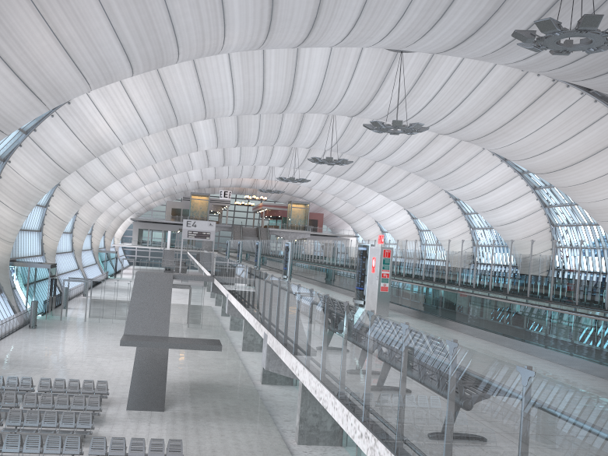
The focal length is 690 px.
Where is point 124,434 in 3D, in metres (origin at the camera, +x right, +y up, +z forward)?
(-5.94, -6.86, 22.51)

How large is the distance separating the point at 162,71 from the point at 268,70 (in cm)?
674

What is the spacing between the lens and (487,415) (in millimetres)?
4050

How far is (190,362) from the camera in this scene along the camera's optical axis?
122ft

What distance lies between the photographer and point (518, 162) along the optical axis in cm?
5526

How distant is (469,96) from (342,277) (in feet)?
81.1

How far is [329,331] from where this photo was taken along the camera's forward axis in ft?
26.7

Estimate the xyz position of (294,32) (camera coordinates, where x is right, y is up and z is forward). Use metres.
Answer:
(-0.43, 8.73, 31.04)

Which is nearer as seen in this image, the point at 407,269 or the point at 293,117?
the point at 407,269

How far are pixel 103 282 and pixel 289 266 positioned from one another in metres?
22.7

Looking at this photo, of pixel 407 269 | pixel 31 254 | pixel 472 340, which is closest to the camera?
pixel 472 340

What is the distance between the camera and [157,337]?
25.4 metres

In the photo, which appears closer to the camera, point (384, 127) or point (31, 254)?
point (384, 127)

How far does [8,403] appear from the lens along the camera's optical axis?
23.7 meters

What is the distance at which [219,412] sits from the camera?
26652 mm

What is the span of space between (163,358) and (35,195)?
71.2 ft

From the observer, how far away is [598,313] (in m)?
13.0

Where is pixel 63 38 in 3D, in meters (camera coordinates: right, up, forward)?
(-9.12, 7.19, 25.94)

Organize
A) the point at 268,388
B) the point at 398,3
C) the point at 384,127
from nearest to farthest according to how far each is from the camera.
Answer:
the point at 398,3, the point at 268,388, the point at 384,127

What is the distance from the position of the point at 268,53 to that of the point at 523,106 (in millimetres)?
17840

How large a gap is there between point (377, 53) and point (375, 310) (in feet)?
94.1

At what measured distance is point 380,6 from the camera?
29372 millimetres

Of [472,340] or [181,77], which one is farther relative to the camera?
[181,77]
